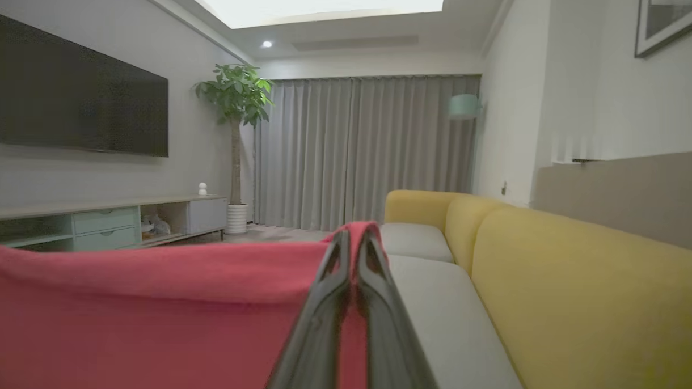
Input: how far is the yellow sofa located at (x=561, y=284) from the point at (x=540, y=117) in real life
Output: approx 129.1 cm
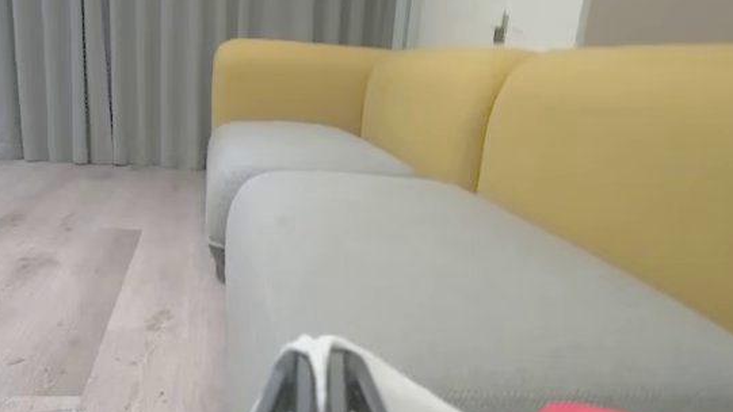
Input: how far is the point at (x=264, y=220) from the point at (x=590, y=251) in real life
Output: approx 55.9 cm
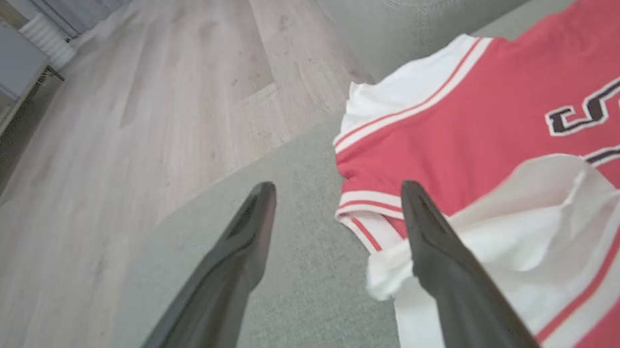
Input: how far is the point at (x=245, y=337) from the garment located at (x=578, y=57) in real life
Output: approx 29.9 cm
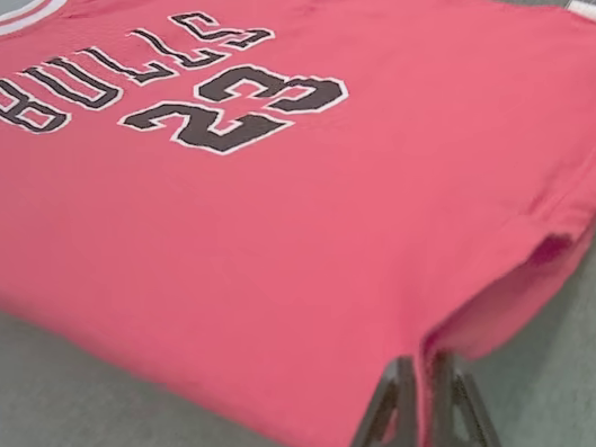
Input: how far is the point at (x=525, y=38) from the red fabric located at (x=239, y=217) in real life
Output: approx 18.5 cm
